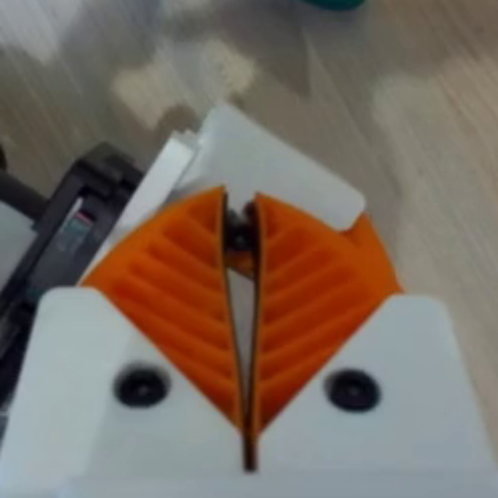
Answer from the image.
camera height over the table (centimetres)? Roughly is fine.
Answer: 38
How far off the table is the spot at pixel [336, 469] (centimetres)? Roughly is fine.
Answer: 31
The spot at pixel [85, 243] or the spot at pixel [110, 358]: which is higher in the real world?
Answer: spot at pixel [110, 358]
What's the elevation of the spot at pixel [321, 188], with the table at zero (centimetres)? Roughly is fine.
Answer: 17
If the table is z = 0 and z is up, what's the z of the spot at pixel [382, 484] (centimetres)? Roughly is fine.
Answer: 31
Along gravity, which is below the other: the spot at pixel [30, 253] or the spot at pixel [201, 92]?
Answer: spot at pixel [201, 92]
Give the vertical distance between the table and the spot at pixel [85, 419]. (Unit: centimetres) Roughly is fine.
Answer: 30
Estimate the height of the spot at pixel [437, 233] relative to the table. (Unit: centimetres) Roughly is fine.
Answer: 0
